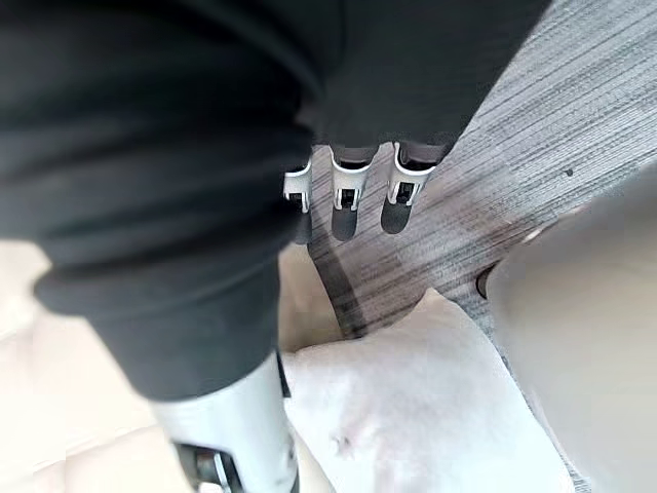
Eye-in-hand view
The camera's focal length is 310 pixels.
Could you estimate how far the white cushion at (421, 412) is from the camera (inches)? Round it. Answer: 12 inches
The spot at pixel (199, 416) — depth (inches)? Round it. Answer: 3 inches
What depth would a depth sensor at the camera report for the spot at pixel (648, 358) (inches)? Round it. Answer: 4 inches
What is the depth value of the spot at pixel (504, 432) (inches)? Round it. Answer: 13 inches
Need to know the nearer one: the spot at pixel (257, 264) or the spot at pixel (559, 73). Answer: the spot at pixel (257, 264)
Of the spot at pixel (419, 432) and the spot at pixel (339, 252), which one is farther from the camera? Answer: the spot at pixel (339, 252)
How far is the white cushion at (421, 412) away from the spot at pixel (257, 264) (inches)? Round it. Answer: 12 inches
